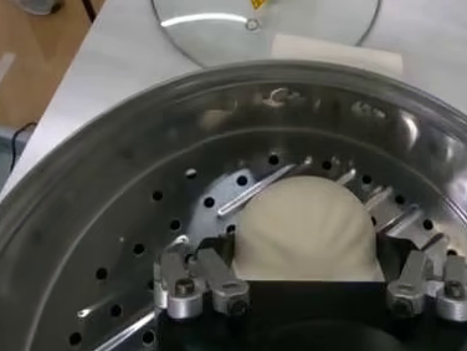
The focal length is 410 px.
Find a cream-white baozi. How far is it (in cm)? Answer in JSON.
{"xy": [307, 227], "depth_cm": 22.9}
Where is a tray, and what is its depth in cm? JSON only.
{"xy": [134, 275], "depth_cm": 23.9}
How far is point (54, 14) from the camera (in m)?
1.364
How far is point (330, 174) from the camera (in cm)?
26.7
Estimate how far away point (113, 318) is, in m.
0.230
